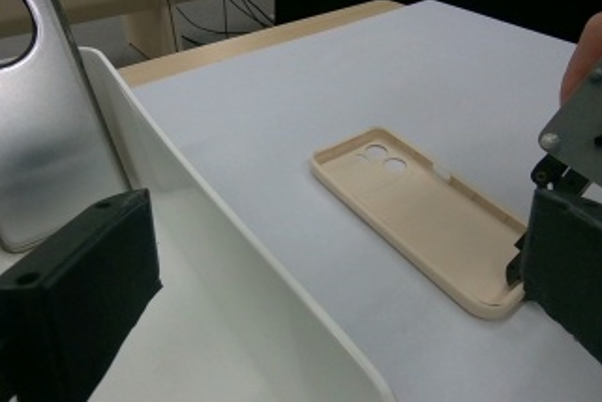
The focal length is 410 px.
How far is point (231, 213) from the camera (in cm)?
15.1
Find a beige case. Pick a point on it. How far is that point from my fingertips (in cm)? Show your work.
Where the fingertips would meet: at (342, 204), depth: about 11.4 cm
Beige case: at (443, 226), depth: about 28.2 cm
Ahead = object depth - fingertip depth = 28.2 - 11.4 = 16.8 cm
Right of the fingertips: about 8.5 cm
Down from the fingertips: about 2.6 cm
Distance = sqrt(ahead^2 + right^2 + down^2) = sqrt(16.8^2 + 8.5^2 + 2.6^2) = 19.0 cm
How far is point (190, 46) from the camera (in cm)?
206.5
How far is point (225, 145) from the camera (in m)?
0.345
